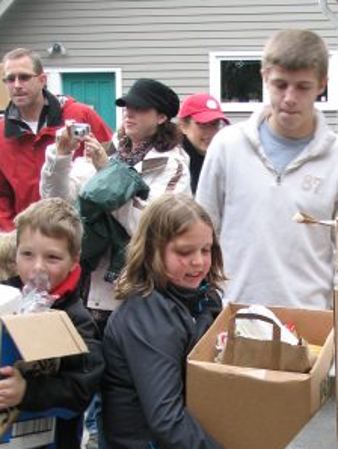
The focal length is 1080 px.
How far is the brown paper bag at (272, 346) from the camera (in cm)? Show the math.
Edge pixels: (221, 357), (311, 357)
Physical size ≈ 22.7 cm
Apparent size = 311 − 221 = 90 px
Depth = focal length × physical size ÷ apparent size = 1080 × 22.7 ÷ 90 = 272.4 cm
